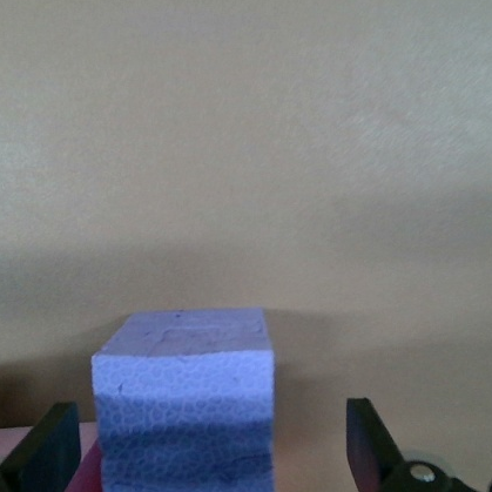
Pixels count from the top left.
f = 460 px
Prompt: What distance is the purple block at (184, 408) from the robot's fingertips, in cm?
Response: 2

